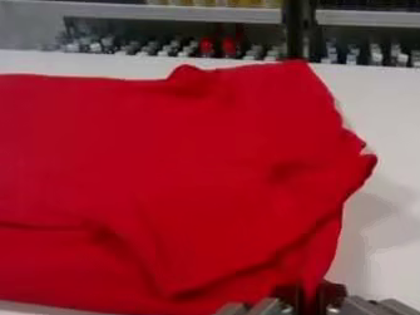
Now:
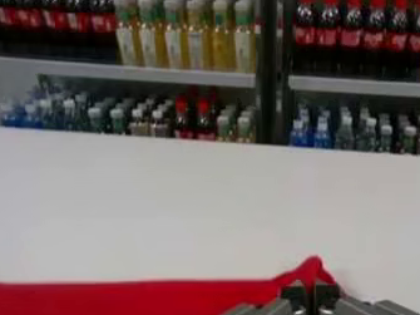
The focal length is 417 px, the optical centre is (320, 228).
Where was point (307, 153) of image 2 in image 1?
[332, 71]
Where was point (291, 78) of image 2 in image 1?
[318, 12]
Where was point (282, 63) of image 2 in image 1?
out of view
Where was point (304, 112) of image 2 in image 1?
[332, 50]
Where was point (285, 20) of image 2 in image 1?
out of view
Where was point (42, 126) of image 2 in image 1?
hidden
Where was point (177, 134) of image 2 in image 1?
hidden
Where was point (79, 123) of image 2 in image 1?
hidden
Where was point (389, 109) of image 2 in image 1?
out of view
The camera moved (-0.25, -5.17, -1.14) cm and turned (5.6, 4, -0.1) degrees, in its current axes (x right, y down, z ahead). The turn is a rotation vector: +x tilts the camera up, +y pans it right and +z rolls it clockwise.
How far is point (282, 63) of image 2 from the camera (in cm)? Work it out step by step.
In image 1: out of view, so can't triangulate
Depth by eye ≈ 121.8 cm
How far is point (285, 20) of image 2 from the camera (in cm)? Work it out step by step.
In image 1: out of view, so can't triangulate
Depth by eye ≈ 122.8 cm
